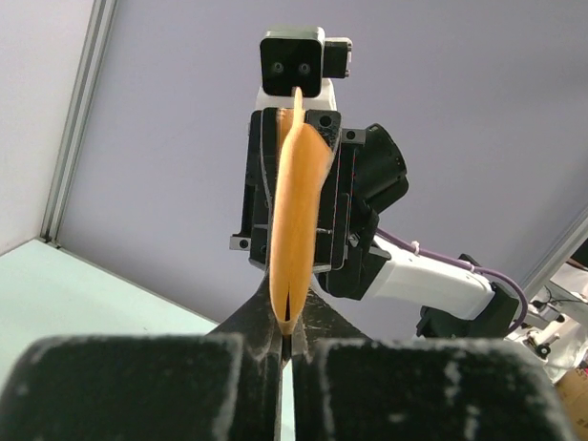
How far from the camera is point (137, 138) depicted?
0.803 metres

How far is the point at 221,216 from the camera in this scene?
847mm

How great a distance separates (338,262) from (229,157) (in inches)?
23.57

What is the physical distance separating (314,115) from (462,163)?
62.4 cm

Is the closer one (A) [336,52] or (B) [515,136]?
(A) [336,52]

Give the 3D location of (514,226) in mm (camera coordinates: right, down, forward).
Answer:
(475, 13, 795)

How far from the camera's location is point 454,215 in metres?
0.798

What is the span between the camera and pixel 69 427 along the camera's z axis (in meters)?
0.030

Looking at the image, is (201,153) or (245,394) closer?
(245,394)

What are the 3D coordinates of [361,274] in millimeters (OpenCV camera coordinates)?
(64, 51, 352)

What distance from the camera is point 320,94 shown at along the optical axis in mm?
264

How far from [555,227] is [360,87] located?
51.2 cm

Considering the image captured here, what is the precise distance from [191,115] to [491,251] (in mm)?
710

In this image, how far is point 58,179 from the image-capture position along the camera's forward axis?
0.828 meters

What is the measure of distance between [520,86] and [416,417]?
83.6 cm

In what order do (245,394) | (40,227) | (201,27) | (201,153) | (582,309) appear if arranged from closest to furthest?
(245,394) → (201,27) → (201,153) → (40,227) → (582,309)

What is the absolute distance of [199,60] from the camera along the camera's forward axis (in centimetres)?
73.7

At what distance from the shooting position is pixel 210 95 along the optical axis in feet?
2.488

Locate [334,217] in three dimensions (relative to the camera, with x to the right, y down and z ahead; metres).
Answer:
(0.026, -0.002, 0.244)

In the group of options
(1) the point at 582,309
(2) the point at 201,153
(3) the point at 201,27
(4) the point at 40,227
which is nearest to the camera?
(3) the point at 201,27

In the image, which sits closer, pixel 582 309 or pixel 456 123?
pixel 456 123

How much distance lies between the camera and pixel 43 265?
777 mm

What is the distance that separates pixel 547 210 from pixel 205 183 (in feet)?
2.399
